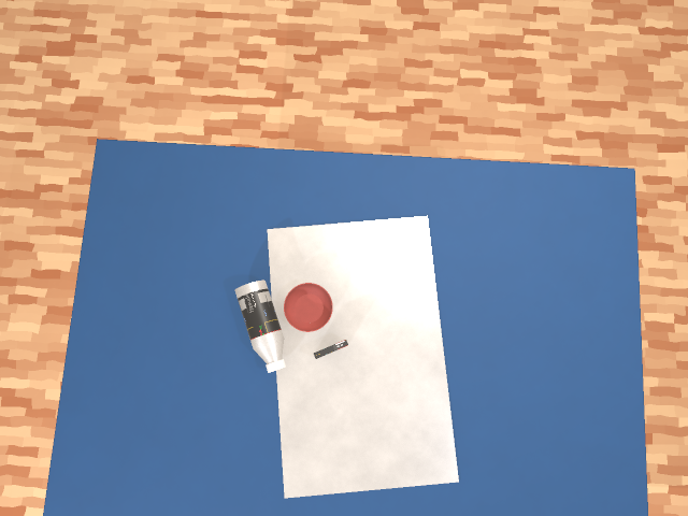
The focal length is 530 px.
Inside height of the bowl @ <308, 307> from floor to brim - 0.02 m
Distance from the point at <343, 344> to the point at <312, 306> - 0.09 m
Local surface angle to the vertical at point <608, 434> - 90°
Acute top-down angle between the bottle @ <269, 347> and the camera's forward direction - 20°
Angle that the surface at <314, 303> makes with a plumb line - 89°
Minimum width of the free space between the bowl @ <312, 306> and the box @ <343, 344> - 0.03 m
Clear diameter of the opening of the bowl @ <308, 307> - 0.08 m
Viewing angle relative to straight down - 10°
